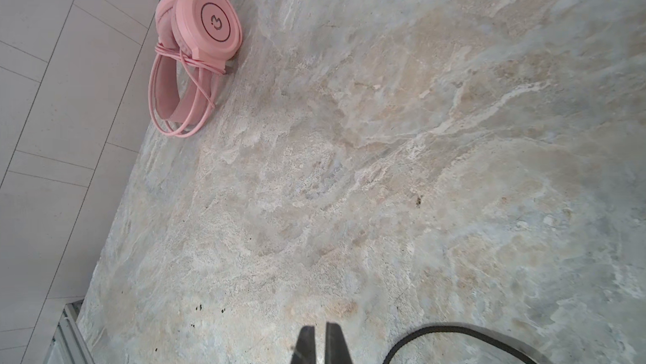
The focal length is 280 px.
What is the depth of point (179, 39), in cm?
41.5
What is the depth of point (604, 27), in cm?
21.3
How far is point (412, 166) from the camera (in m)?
0.270
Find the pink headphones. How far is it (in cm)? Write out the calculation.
Position in the image: (200, 35)
Endpoints: (155, 22), (241, 30)
Apparent size = sqrt((241 - 155)^2 + (30 - 22)^2) = 86 px
Physical size: about 13.5 cm
Distance = focal length * physical size / apparent size = 280 * 13.5 / 86 = 44.0 cm
